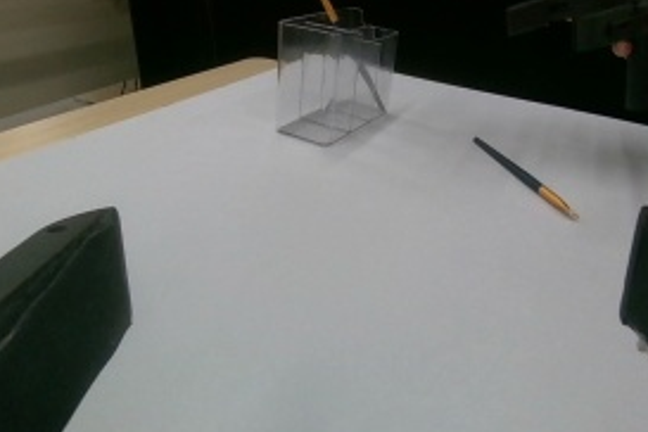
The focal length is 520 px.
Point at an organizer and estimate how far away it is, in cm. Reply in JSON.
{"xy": [335, 81], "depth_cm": 44.0}
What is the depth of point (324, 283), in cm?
29.4
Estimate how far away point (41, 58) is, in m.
1.551
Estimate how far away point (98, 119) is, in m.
0.528
